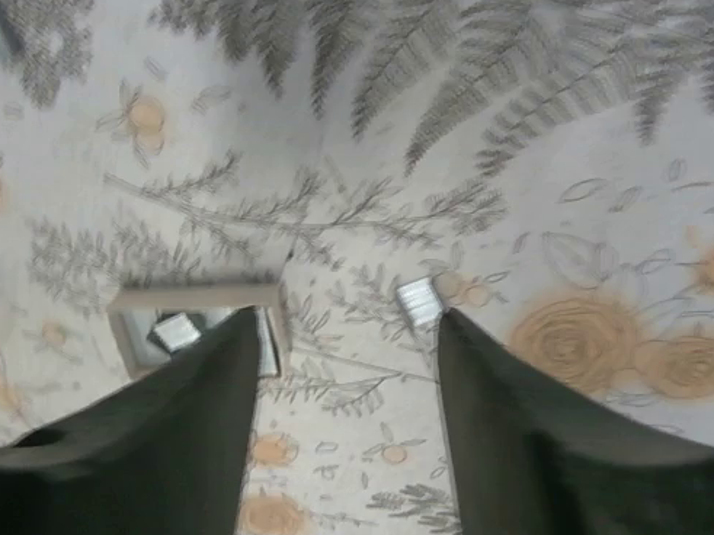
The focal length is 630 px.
Relative to the camera, the spot at (226, 276) sits at a depth of twenty-one centimetres.
The segment joining the spot at (137, 436) and the spot at (226, 276) has a length of thirteen centimetres.
Between the spot at (563, 447) and the spot at (610, 323), the object deeper in the scene is the spot at (610, 323).
The spot at (298, 522) and the spot at (610, 323) are fifteen centimetres apart.
Of the spot at (137, 436) and the spot at (707, 281), the one with the larger depth is the spot at (707, 281).
